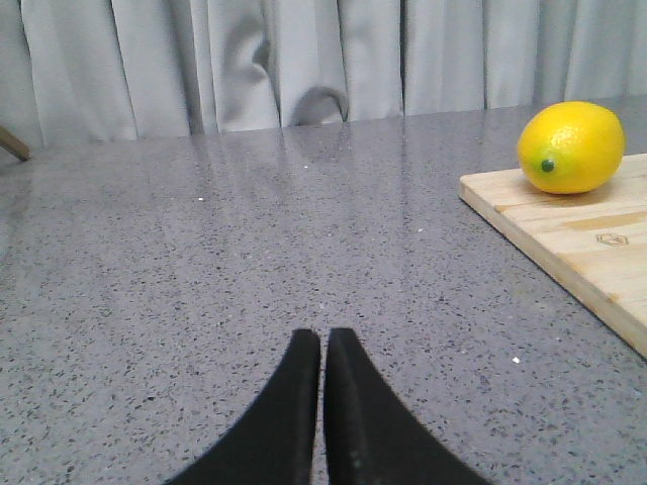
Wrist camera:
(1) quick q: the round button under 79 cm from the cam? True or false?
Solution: I can't find the round button in this picture.
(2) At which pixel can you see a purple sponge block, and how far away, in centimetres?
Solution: I can't spot any purple sponge block.
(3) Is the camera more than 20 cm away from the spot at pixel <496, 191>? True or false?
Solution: true
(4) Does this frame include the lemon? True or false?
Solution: true
